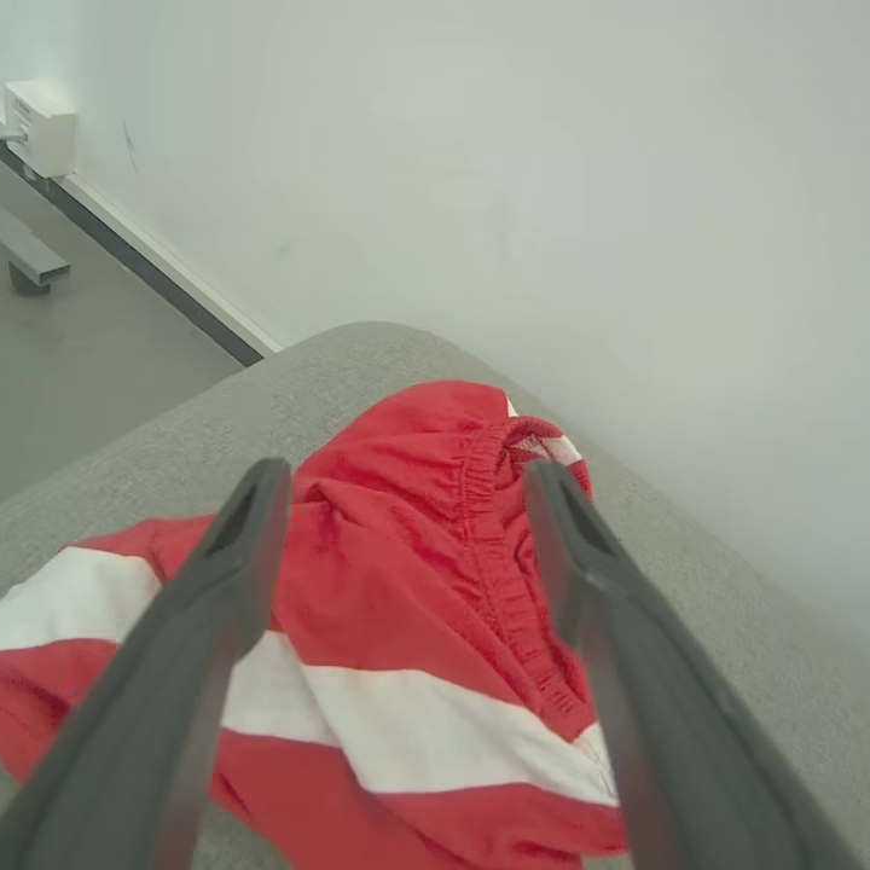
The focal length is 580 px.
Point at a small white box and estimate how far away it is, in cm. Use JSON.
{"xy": [40, 116], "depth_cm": 68.0}
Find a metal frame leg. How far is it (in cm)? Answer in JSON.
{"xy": [40, 267], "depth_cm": 65.2}
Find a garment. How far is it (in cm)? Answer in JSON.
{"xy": [411, 757], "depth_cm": 18.6}
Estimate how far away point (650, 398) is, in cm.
50.0
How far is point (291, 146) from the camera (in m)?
0.568
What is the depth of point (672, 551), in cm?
32.8
